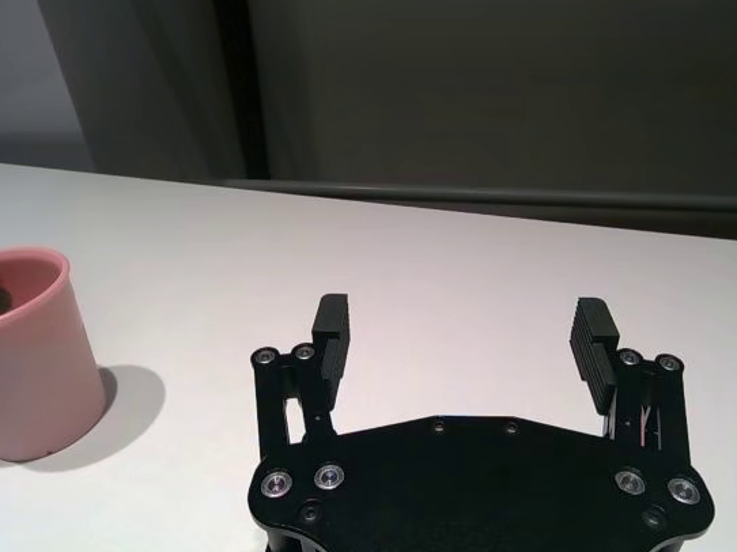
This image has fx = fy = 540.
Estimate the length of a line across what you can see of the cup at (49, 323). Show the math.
Actual size ≈ 9.7 cm
Edge pixels: (49, 250), (49, 454)
Apparent size = 454 − 250 = 204 px
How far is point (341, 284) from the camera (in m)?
0.376
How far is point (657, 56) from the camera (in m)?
0.826
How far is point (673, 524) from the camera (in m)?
0.096
